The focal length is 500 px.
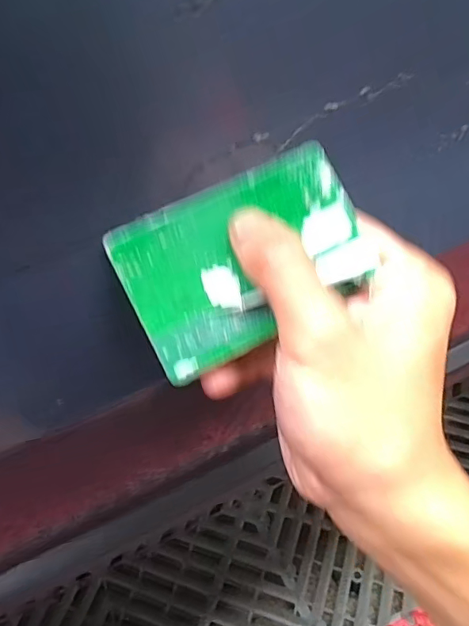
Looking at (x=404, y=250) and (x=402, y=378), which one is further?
(x=404, y=250)

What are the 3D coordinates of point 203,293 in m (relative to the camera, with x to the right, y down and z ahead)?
(-0.011, -0.007, 0.174)

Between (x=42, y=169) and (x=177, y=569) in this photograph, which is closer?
(x=42, y=169)

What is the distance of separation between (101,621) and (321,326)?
75.2 centimetres

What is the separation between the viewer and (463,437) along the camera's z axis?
0.88m

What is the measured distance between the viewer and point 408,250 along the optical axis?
7.00 inches

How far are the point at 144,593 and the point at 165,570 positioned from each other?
0.04 metres

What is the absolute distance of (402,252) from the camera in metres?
0.18

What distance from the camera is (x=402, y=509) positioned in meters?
0.15

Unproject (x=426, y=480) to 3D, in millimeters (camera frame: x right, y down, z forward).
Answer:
(59, 51, 152)

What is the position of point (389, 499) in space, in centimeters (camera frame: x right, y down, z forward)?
(4.7, 5.7, 15.2)

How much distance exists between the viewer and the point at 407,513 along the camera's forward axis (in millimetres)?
154

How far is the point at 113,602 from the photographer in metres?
0.73

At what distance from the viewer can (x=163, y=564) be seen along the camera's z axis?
777 millimetres

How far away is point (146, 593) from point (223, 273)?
72.3 centimetres

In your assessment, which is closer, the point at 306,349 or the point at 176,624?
the point at 306,349

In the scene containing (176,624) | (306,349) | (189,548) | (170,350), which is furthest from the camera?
(189,548)

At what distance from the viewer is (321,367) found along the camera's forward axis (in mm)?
147

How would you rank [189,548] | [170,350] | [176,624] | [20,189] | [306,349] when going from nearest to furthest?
[306,349] → [170,350] → [20,189] → [176,624] → [189,548]

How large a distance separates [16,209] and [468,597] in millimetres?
602

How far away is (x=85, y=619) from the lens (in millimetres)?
723

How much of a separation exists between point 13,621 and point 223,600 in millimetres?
305

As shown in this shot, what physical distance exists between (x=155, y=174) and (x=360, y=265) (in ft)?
1.86
